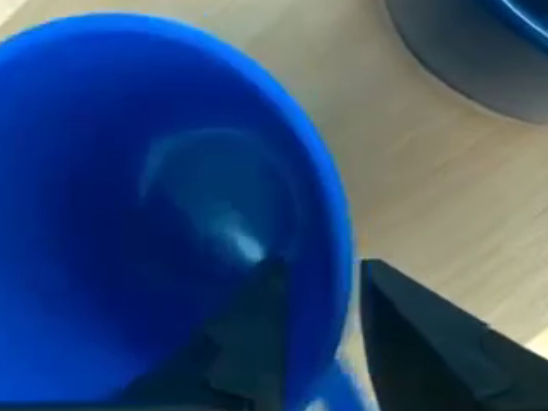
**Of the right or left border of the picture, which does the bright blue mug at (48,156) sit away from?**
Right

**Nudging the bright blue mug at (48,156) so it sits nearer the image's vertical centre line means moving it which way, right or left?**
Right

